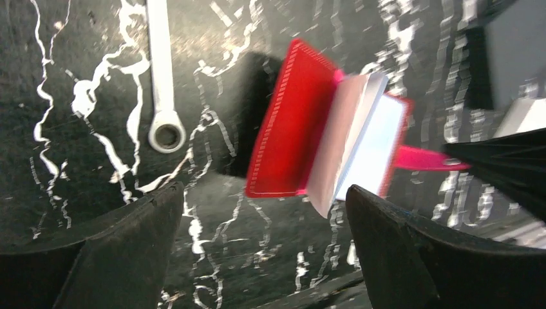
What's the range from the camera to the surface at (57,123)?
15.3 centimeters

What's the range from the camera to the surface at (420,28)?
26.2 centimeters

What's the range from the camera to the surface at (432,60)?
28.0 centimeters

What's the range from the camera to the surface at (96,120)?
16.2 centimeters

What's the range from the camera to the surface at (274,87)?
20.8 centimeters

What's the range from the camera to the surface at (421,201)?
32.7 centimeters

